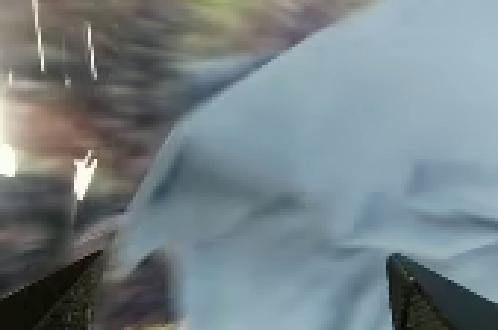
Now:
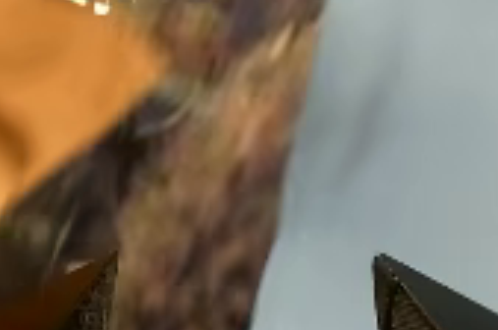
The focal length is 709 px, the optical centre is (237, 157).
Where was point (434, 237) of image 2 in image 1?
out of view
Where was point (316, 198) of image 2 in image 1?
out of view
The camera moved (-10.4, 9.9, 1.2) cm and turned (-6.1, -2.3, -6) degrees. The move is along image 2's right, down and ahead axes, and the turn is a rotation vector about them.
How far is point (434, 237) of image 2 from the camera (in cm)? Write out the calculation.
Match in image 1: out of view, so can't triangulate
Depth by eye ≈ 34.5 cm
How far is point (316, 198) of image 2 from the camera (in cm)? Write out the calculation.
Match in image 1: out of view, so can't triangulate
Depth by eye ≈ 32.8 cm
